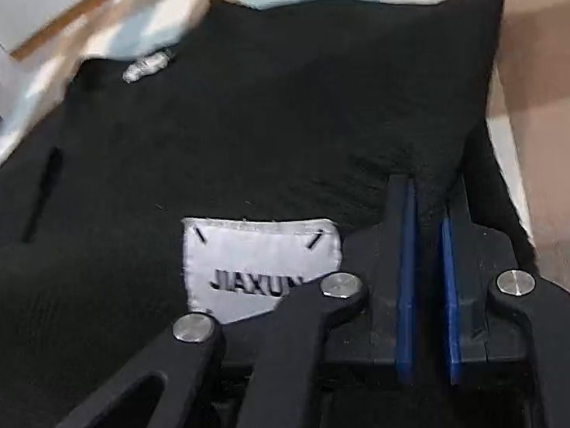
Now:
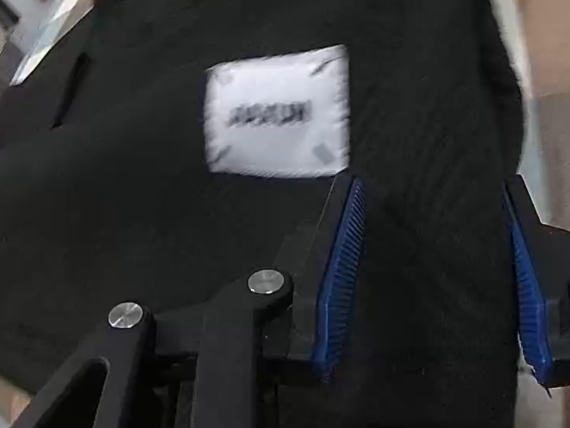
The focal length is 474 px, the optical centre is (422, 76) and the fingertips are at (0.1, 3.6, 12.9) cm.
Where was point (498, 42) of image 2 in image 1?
[498, 180]
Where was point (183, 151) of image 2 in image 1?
[166, 296]
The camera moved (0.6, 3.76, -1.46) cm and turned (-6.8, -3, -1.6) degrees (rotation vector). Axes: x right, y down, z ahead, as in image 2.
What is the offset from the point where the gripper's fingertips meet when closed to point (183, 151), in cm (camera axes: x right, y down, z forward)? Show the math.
In image 1: (166, 296)
Lens distortion: too large to triangulate
Depth ≈ 19.1 cm
Right of the camera ≈ -10.7 cm
Down from the camera ≈ 3.3 cm
Offset = (right, down, depth) − fingertips = (-10.7, 3.3, 19.1) − (0.1, 3.6, 12.9) = (-10.8, -0.3, 6.2) cm
If I closed now, would that point be between the fingertips? no
